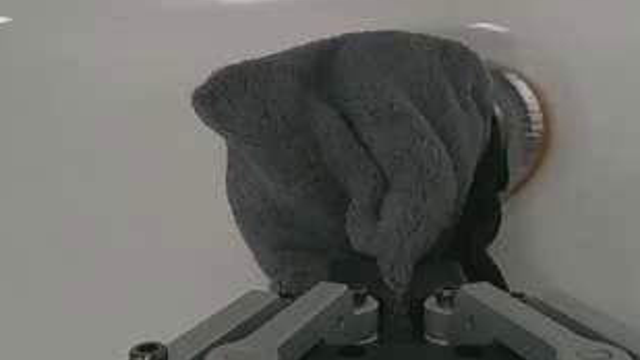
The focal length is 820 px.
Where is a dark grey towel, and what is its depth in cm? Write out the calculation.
Position in the image: (357, 133)
Opposite edges: (230, 203), (489, 131)
Size in the image = √((489 − 230)² + (203 − 131)²) = 269 px
Physical size ≈ 7.5 cm
Distance from the camera = focal length × physical size / size in the image = 820 × 7.5 / 269 = 22.9 cm
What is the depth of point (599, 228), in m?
0.246
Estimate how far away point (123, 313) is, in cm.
27.1
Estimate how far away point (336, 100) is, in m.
0.224
